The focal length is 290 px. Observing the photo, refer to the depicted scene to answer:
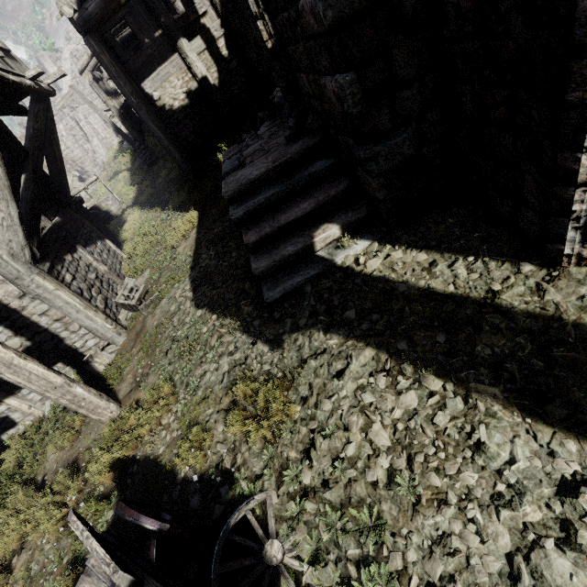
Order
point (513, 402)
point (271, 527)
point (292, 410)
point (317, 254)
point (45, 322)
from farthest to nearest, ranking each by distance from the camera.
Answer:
point (45, 322), point (317, 254), point (292, 410), point (271, 527), point (513, 402)

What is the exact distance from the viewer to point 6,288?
5883 millimetres

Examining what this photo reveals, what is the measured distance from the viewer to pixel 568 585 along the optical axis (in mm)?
2039

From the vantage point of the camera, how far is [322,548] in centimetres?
285

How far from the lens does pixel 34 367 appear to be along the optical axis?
4762 mm

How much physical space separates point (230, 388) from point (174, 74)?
42.2 feet

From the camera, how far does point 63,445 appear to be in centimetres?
570

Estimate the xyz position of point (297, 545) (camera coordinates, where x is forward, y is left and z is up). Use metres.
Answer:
(2.91, -0.04, -2.50)

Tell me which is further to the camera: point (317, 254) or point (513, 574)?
point (317, 254)

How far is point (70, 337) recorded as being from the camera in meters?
6.86

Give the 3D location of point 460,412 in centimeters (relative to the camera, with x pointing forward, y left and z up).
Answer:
(292, -167, -118)

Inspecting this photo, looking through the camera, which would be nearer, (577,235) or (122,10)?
(577,235)

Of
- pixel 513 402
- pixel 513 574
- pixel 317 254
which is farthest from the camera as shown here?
pixel 317 254

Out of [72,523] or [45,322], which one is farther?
[45,322]

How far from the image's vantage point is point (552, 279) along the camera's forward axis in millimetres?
3207

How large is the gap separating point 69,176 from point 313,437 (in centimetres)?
3520

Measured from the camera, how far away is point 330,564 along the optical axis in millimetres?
2693

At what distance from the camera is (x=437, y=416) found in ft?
9.72

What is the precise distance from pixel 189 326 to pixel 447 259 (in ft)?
16.2

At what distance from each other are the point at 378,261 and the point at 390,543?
337 cm

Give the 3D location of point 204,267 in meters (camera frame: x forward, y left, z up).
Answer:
(7.37, 2.22, 0.66)

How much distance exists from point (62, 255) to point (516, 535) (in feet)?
31.7

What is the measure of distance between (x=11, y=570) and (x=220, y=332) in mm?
4978
